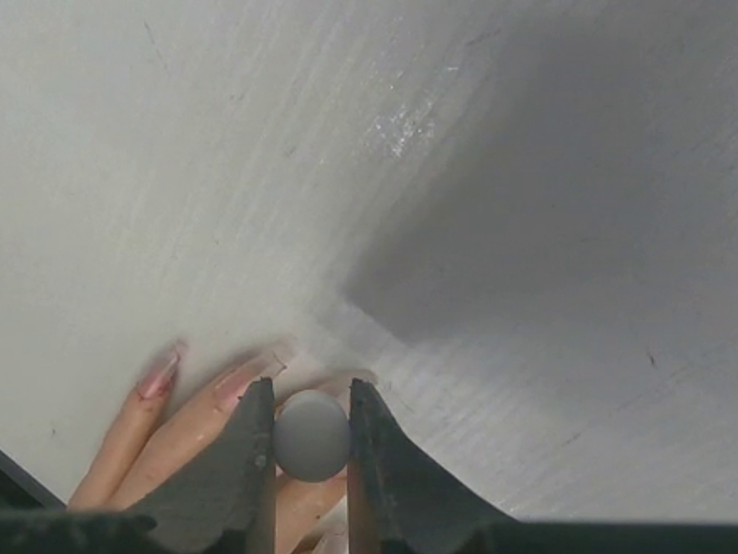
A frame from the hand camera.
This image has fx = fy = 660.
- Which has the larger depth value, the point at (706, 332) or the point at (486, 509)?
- The point at (706, 332)
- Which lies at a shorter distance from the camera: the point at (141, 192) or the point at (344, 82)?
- The point at (344, 82)
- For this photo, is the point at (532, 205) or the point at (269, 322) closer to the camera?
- The point at (532, 205)
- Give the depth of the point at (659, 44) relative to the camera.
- ~10.8 centimeters
